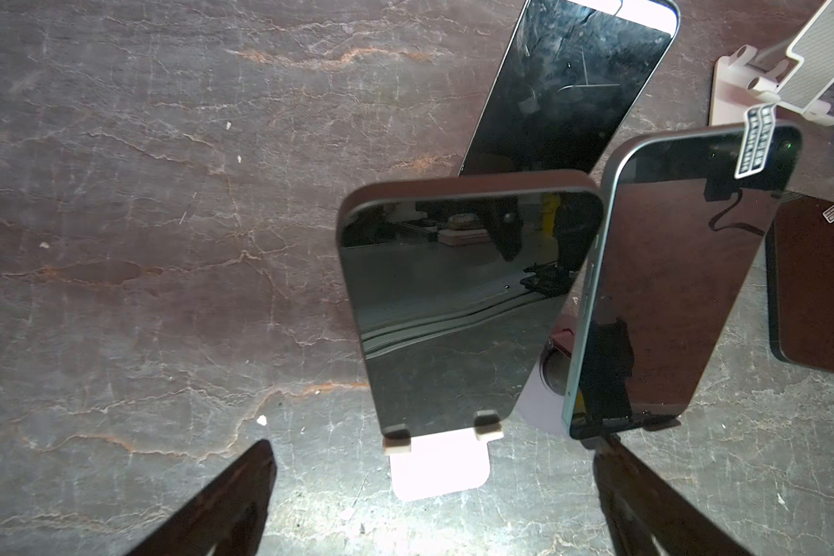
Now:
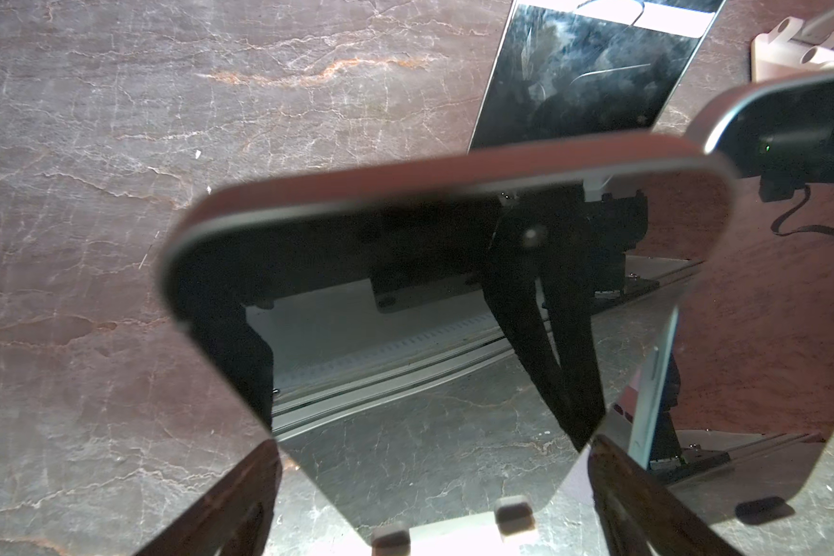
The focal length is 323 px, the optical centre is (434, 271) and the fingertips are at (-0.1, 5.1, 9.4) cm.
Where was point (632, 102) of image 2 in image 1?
[594, 121]
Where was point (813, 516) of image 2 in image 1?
[709, 445]
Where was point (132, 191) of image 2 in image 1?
[170, 154]
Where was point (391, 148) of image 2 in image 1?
[400, 133]
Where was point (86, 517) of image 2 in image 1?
[146, 422]
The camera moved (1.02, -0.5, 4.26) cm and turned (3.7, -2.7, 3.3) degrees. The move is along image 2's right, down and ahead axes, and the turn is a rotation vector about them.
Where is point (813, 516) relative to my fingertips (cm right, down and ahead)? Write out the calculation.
Match in image 1: (709, 445)
Lens distortion: small
Without the rotation = (709, 445) rotated by (-3.7, 2.7, -3.3) degrees = (759, 463)
Shift in x = 759 - 813 = -54 px
Pixels from centre = 759 - 434 = 325 px
Depth = (focal length * move right - pixels from centre * move ahead) / shift = (323 * 1.02 - 325 * 4.26) / (-54) = (329.46 - 1384.5) / (-54) = -1055.04 / (-54) = 19.5 cm
Right of the camera ~ 23.0 cm
Down from the camera ~ 13.9 cm
Offset = (right, down, depth) - fingertips = (23.0, 13.9, 19.5) - (-0.1, 5.1, 9.4) = (23.1, 8.8, 10.1) cm
Would closing now pinch that exact spot? no
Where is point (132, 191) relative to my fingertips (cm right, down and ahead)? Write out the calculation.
Match in image 1: (170, 154)
Lens distortion: small
Without the rotation = (170, 154) rotated by (-3.7, 2.7, -3.3) degrees = (194, 195)
Shift in x = 194 - 132 = 62 px
Pixels from centre = 194 - 434 = -240 px
Depth = (focal length * move right - pixels from centre * move ahead) / shift = (323 * 1.02 - (-240) * 4.26) / 62 = (329.46 - (-1022.4)) / 62 = 1351.86 / 62 = 21.8 cm
Right of the camera ~ -20.5 cm
Down from the camera ~ -5.1 cm
Offset = (right, down, depth) - fingertips = (-20.5, -5.1, 21.8) - (-0.1, 5.1, 9.4) = (-20.4, -10.2, 12.4) cm
Would closing now pinch that exact spot? no
